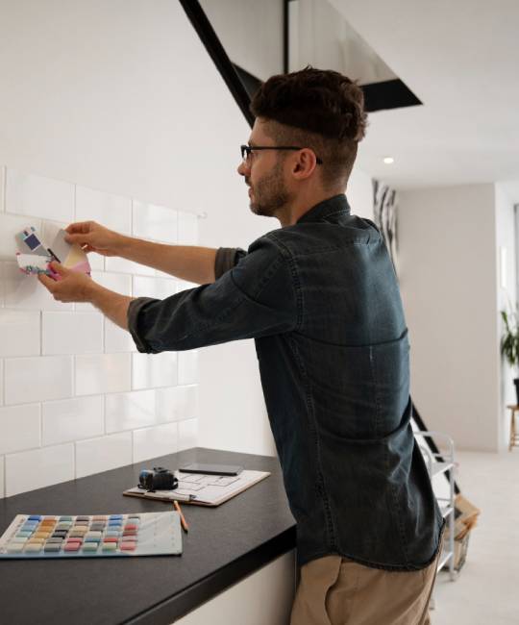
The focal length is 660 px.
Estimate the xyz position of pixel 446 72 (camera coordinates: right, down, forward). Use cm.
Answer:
(105, -134, 367)

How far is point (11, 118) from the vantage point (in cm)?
154

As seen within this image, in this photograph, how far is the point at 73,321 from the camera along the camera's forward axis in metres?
1.66

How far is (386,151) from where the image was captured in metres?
5.45

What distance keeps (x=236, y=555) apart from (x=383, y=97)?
3840 millimetres

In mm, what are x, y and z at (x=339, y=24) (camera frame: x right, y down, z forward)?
(550, -1971, 4492)

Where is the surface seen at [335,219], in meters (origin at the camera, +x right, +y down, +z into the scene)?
(0.14, -0.17, 1.21)

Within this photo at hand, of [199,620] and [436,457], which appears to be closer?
[199,620]

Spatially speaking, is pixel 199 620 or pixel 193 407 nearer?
pixel 199 620

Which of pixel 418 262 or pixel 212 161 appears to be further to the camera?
pixel 418 262

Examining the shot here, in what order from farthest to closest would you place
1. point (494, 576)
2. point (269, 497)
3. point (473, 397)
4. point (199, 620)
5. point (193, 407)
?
point (473, 397) → point (494, 576) → point (193, 407) → point (269, 497) → point (199, 620)

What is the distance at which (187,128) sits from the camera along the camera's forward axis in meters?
2.24

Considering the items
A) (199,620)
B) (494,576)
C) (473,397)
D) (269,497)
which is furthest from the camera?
(473,397)

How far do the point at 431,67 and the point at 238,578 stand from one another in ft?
10.6

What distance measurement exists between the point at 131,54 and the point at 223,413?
1.34m

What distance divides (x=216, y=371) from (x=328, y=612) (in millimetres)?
1430

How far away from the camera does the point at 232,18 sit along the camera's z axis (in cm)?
371

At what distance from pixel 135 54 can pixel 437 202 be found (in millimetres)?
5479

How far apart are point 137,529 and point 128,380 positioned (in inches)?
26.4

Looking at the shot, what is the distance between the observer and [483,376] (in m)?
6.62

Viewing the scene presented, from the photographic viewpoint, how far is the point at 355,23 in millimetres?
3080

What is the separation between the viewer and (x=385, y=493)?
110 cm

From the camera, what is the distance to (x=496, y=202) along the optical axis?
22.0 feet
